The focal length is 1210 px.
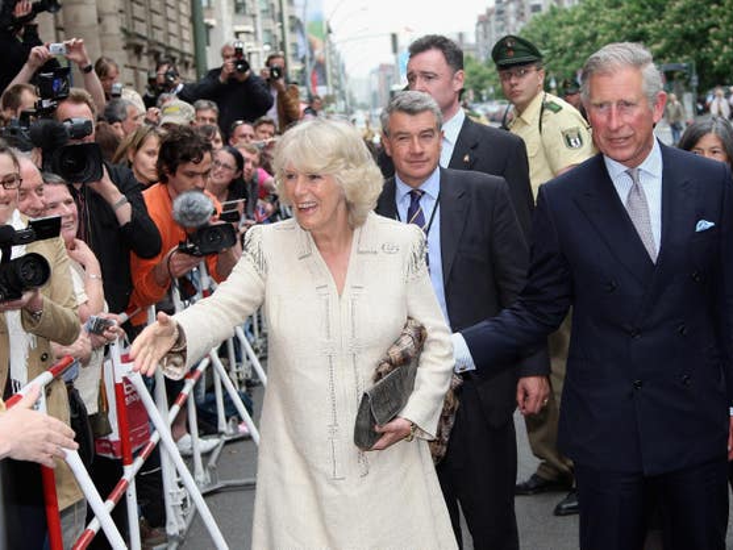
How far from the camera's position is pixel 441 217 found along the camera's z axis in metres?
4.91

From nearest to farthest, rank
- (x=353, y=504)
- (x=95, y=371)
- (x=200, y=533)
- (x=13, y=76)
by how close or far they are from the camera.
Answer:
(x=353, y=504) < (x=95, y=371) < (x=200, y=533) < (x=13, y=76)

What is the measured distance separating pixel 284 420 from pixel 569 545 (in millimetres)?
2504

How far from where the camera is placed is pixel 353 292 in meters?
3.90

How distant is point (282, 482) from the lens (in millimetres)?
3867

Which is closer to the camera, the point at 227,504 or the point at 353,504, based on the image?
the point at 353,504

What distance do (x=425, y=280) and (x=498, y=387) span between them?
3.33ft

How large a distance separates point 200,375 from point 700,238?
4.32 m

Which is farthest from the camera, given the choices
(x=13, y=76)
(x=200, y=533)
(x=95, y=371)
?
(x=13, y=76)

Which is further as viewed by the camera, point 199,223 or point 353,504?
point 199,223

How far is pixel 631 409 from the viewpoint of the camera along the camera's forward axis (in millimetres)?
4061

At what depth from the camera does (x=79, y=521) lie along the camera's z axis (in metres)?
6.54

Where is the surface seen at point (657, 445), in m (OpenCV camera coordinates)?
(0.97, 0.57, 4.04)

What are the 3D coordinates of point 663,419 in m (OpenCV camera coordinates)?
(0.99, 0.48, 4.04)

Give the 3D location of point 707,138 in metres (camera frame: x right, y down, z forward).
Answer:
(1.62, -0.65, 5.76)

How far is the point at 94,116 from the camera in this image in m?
8.00

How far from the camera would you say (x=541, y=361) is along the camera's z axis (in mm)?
4707

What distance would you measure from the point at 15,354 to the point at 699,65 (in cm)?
5394

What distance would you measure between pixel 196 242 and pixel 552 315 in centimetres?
216

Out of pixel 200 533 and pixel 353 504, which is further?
pixel 200 533

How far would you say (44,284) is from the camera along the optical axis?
14.9 ft

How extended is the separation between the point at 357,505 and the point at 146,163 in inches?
174

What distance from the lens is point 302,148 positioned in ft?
12.6
